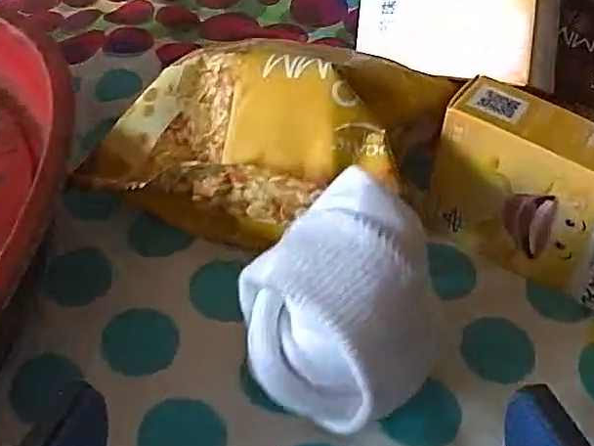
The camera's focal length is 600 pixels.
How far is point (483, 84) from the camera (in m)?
0.195
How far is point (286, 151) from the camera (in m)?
0.181
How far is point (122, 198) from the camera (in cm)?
20.3
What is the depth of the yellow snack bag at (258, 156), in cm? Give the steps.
Physical size ≈ 6.9 cm
Edge pixels: (234, 243), (290, 42)
Apparent size = sqrt((290 - 234)^2 + (243 - 42)^2) = 209 px
Distance = focal length * physical size / apparent size = 600 * 6.9 / 209 = 19.8 cm
